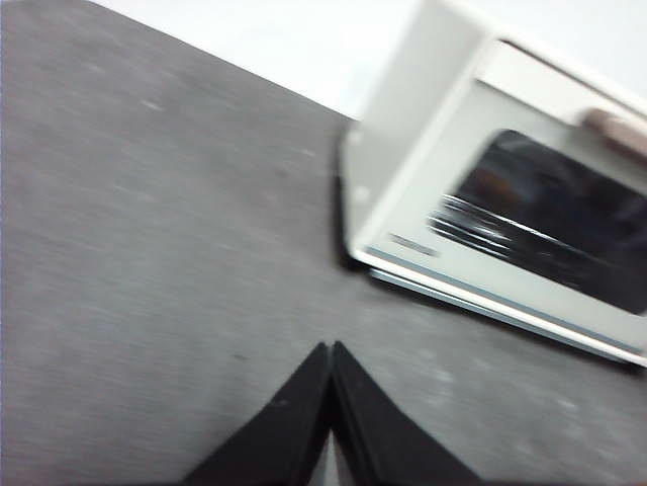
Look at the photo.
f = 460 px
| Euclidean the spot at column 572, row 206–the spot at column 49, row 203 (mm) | 354 |
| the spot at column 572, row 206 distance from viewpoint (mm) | 331 |
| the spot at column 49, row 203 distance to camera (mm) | 293 |
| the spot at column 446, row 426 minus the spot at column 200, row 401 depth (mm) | 61 |
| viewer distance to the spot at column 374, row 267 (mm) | 360 |
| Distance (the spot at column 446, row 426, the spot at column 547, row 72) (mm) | 225 |
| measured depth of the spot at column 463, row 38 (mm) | 285 |
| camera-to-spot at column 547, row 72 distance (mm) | 272 |
